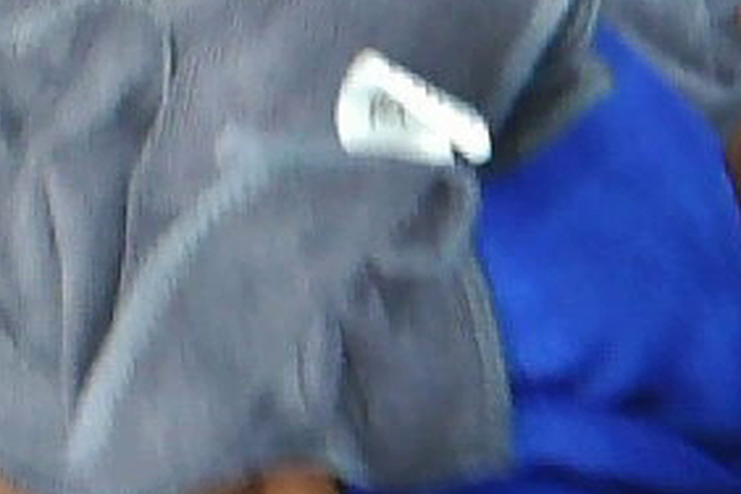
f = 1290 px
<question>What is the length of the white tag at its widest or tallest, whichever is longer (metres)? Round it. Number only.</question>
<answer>0.03</answer>
